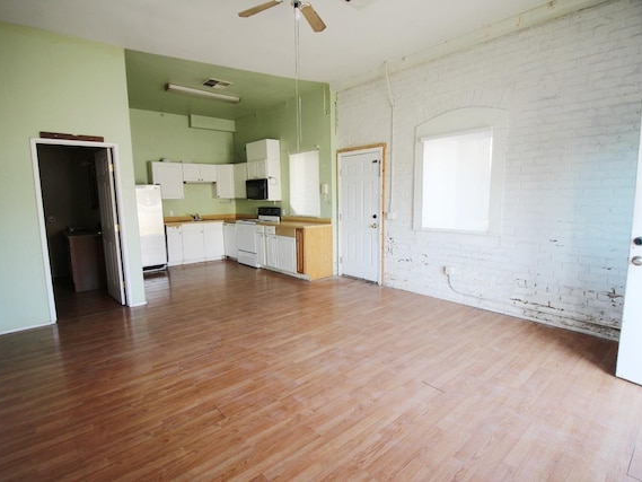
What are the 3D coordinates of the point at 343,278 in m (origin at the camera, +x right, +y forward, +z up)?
(0.39, 5.95, -0.65)

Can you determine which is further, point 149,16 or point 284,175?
point 284,175

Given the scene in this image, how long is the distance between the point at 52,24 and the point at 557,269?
590cm

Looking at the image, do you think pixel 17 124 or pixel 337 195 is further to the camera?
pixel 337 195

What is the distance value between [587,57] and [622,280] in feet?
7.01

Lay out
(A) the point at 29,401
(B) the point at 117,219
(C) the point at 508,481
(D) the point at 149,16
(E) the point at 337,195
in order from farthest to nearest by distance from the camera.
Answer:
(E) the point at 337,195
(B) the point at 117,219
(D) the point at 149,16
(A) the point at 29,401
(C) the point at 508,481

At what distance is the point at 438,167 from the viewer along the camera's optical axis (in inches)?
180

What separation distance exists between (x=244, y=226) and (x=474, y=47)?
16.3ft

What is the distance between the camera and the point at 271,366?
291 cm

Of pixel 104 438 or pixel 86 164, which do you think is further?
pixel 86 164

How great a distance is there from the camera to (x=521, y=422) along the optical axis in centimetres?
220

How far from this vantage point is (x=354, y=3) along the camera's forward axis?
2971 millimetres

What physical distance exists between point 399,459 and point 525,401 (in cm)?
114

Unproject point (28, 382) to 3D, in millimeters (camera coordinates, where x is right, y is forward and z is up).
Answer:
(-2390, 2688, -1152)

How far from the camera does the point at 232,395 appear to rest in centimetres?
249

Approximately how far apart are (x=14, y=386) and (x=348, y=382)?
266 centimetres

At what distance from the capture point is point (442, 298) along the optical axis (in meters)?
4.65

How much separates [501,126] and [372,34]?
6.00 feet

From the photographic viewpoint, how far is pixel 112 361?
9.86 ft

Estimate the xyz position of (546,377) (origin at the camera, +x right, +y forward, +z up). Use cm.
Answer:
(178, 273, -108)

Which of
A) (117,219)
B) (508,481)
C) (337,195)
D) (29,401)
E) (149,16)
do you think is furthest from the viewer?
(337,195)

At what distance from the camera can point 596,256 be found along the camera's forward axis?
336 centimetres

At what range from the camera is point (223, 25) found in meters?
3.61
